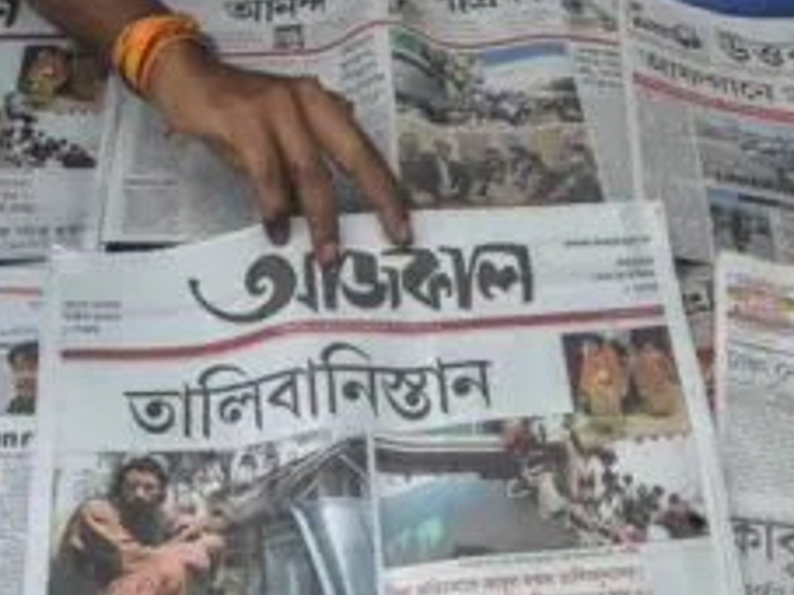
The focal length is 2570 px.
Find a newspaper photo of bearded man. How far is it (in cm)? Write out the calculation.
Pixel: (215, 547)
Opposite edges: (54, 565), (372, 533)
Size in the image = √((372 − 54)² + (565 − 533)²) = 320 px
Real size ≈ 16.0 cm
Depth = focal length × real size ÷ size in the image = 2570 × 16.0 ÷ 320 = 128.5 cm
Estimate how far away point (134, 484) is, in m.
1.309
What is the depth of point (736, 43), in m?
1.588
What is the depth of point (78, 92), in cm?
155.0
